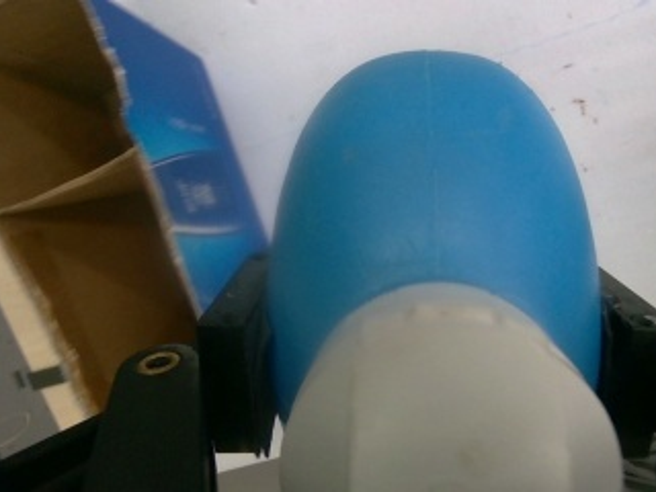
**Question:** Is the spot at 11,425 in excess of 240 centimeters from the lens? Return a boolean.
**Answer:** false

**Question:** How far is the spot at 384,199 to the spot at 144,384 (centimeters)?
**Answer:** 4.6 centimeters

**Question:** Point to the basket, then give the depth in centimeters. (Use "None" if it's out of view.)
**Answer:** None

